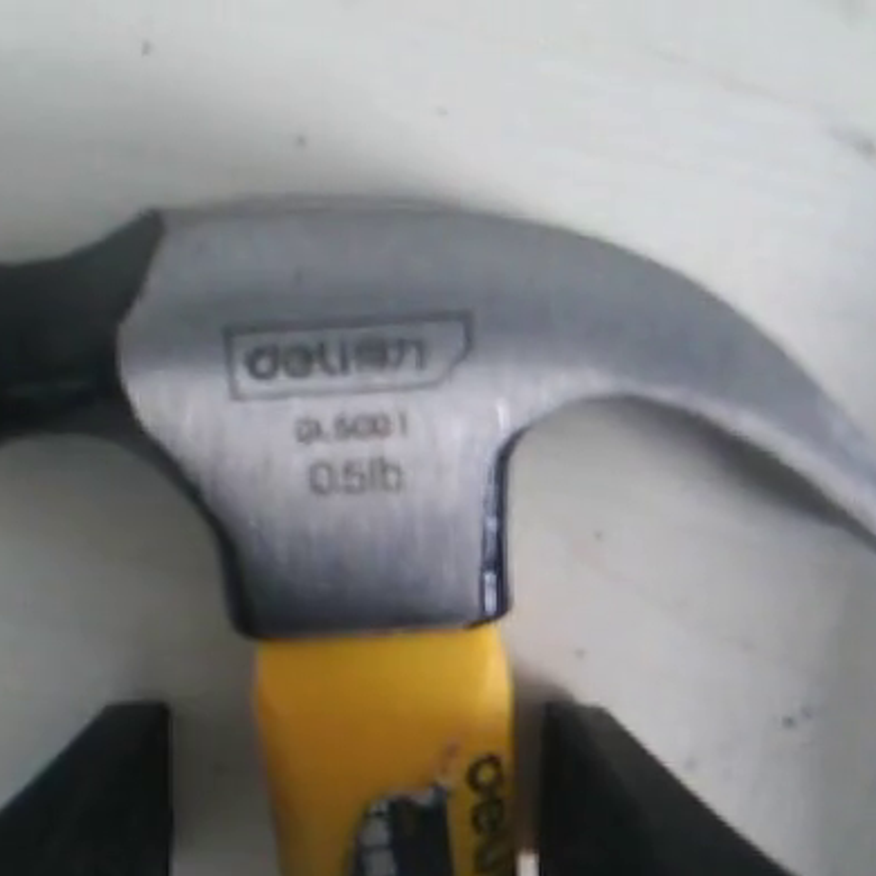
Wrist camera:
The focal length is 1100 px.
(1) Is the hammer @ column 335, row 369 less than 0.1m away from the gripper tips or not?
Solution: Yes
